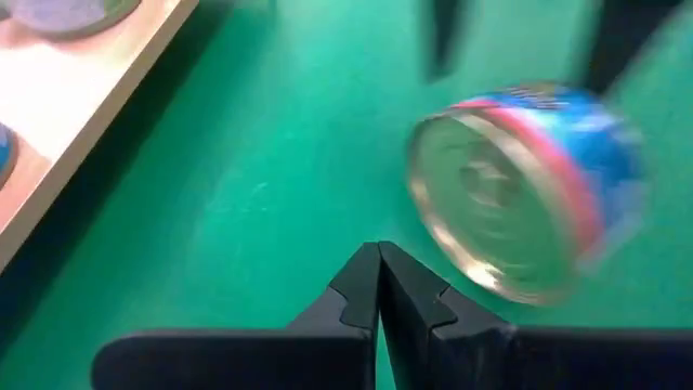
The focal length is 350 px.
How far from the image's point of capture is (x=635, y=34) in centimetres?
13.0

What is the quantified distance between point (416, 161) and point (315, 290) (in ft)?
0.269

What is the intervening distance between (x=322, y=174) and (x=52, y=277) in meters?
0.162

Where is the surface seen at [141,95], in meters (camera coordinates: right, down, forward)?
(-0.154, -0.076, 0.258)

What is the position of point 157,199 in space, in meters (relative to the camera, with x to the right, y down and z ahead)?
(-0.117, 0.001, 0.213)

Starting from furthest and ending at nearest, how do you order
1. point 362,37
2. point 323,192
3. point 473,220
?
point 362,37 → point 323,192 → point 473,220

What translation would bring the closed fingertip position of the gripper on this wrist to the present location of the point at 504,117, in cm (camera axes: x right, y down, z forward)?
(4.0, -4.5, 0.3)

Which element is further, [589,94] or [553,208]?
[589,94]

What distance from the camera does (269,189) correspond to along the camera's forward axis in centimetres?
20.8

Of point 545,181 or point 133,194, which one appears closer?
point 545,181

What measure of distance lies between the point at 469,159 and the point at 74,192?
239 millimetres

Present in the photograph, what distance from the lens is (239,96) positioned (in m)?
0.248

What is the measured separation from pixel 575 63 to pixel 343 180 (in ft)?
0.572

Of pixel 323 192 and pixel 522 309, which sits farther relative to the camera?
pixel 323 192

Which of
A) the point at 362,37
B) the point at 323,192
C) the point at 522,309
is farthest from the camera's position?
the point at 362,37

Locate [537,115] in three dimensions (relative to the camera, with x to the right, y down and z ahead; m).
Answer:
(0.060, -0.026, 0.111)

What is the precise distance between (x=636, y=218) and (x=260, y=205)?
0.657 feet

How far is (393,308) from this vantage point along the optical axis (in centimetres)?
8.1

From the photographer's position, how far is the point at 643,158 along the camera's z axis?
0.193m

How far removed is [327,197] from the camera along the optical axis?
0.663ft

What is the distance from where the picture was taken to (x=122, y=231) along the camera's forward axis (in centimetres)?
20.4

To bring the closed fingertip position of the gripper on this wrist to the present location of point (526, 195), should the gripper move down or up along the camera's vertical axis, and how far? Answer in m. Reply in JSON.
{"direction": "up", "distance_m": 0.020}

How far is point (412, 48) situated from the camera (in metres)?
0.254

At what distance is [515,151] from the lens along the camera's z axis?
106mm

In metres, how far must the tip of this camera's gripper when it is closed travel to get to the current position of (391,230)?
0.080

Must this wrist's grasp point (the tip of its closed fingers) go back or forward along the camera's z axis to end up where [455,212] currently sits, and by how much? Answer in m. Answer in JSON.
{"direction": "forward", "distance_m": 0.032}

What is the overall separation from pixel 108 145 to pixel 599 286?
302 millimetres
